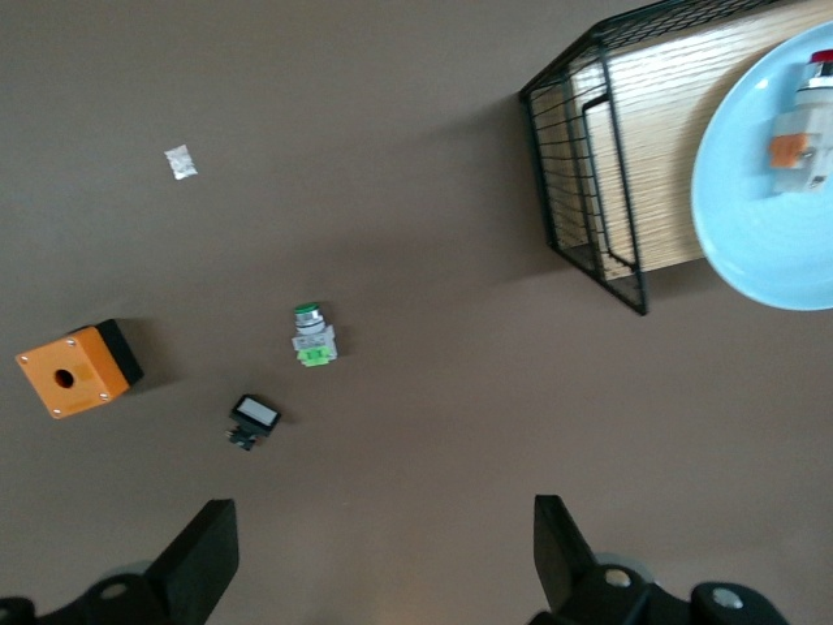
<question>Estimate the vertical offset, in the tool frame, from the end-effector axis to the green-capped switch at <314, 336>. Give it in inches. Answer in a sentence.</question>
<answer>It's 0.4 inches up.</answer>
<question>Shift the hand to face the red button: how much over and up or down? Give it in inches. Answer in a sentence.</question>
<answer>Go 10.2 inches right and 6.8 inches up.</answer>
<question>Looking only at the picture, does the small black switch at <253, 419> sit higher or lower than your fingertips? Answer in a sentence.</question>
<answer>The small black switch at <253, 419> is higher in the picture.</answer>
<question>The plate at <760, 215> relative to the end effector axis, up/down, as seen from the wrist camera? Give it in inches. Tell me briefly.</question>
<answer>Looks like 4.6 inches up.</answer>
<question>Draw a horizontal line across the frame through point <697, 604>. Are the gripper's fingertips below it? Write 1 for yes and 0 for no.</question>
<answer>0.</answer>
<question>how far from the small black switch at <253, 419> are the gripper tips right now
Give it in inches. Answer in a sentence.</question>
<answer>I estimate 17.4 inches.</answer>
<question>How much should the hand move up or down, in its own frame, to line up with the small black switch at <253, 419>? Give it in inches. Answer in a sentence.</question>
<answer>You'd move 3.4 inches down.</answer>
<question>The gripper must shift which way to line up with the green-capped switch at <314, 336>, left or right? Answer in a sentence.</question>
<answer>I'd say left.</answer>
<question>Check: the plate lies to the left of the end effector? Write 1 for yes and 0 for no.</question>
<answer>0</answer>
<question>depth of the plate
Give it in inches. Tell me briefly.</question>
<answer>Roughly 13.9 inches.</answer>
